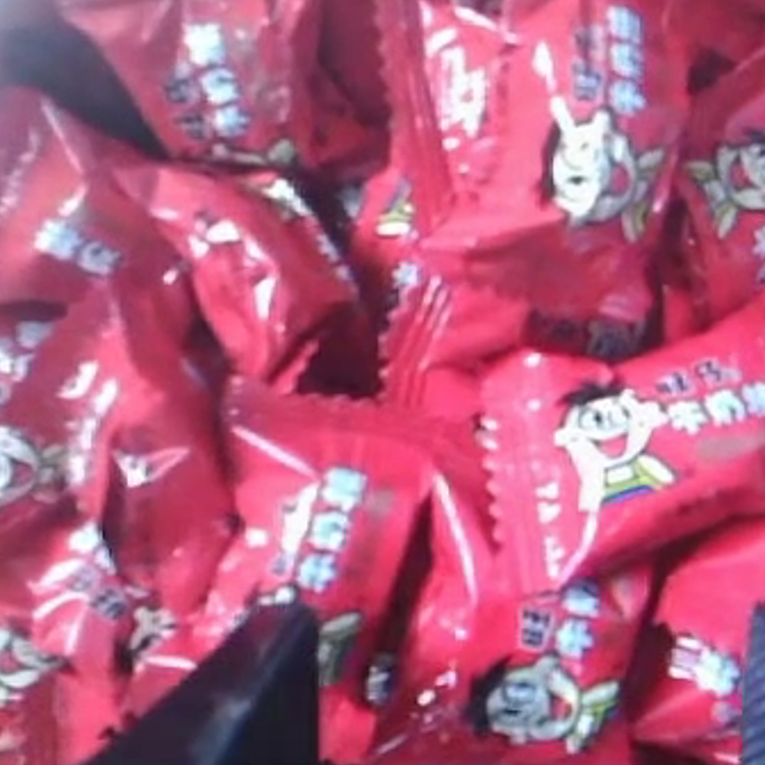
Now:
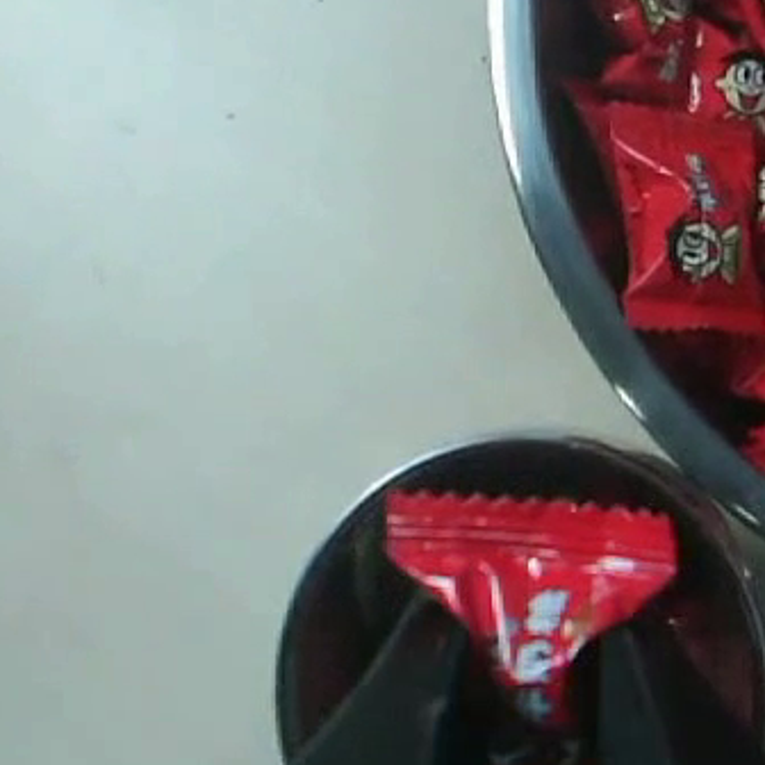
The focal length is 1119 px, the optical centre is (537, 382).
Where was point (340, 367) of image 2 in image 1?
out of view
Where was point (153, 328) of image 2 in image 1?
out of view
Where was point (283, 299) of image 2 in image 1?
out of view
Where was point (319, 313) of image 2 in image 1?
out of view
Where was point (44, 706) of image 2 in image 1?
out of view
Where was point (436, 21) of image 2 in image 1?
out of view
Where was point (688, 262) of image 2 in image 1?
out of view
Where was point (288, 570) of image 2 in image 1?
out of view
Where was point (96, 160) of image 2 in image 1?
out of view
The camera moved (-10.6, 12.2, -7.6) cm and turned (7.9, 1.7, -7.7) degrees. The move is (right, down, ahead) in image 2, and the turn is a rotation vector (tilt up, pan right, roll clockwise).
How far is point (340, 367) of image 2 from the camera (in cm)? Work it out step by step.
In image 1: out of view, so can't triangulate
Estimated depth ~ 23.9 cm
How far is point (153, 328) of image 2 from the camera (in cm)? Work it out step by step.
In image 1: out of view, so can't triangulate
Estimated depth ~ 24.4 cm
